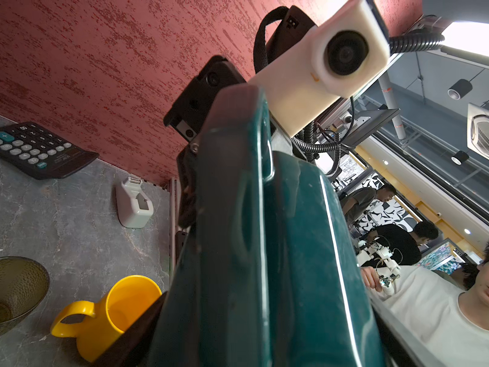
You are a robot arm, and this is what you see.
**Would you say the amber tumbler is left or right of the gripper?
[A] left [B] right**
[A]

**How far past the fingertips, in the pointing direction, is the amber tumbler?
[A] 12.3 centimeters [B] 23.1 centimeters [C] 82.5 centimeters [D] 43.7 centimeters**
[A]

